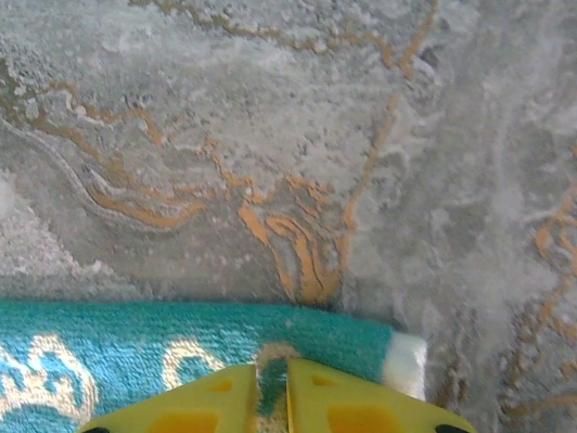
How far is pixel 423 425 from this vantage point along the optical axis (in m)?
0.065

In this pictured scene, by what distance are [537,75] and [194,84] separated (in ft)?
0.237

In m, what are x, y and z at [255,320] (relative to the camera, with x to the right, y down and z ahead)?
(-0.008, 0.024, 0.095)

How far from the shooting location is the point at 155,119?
0.104 metres

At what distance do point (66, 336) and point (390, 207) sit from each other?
89 millimetres

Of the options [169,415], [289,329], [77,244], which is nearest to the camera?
[169,415]

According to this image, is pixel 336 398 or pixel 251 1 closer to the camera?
pixel 336 398

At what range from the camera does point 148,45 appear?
4.10 inches

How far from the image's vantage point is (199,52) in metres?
0.100

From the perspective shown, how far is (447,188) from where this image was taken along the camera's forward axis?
0.086 metres

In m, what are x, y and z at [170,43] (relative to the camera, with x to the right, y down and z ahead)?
(-0.029, -0.042, 0.102)

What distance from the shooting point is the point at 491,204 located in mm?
84

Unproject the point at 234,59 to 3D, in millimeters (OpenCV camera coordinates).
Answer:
(-13, -36, 98)

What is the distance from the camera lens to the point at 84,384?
0.355 feet

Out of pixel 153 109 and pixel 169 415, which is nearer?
pixel 169 415

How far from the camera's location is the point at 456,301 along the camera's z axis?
0.087m

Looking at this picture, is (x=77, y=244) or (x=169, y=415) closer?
(x=169, y=415)

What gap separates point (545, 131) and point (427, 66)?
25 mm

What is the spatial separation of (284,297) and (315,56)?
54 mm

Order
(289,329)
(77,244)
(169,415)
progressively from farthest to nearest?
1. (77,244)
2. (289,329)
3. (169,415)

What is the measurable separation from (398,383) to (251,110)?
0.067 m

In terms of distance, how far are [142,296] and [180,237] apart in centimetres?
2.0

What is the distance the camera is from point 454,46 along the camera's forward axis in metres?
0.085
